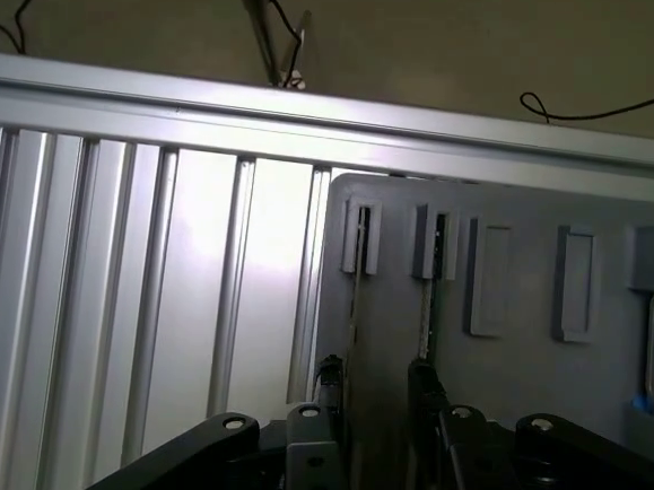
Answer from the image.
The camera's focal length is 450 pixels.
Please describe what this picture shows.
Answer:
A black robot gripper reaches over a grey slotted panel resting on a ribbed silver metal surface, with some thin dark wires on the floor beyond.
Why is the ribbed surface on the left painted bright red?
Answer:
It isn't red; the ribbed surface is silver metal.
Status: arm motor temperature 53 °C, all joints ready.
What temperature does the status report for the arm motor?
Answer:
53 °C
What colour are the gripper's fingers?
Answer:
Mostly black
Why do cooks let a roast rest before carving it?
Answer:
Resting helps the meat keep its juices when it is sliced.
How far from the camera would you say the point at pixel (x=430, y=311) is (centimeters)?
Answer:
21.5 centimeters
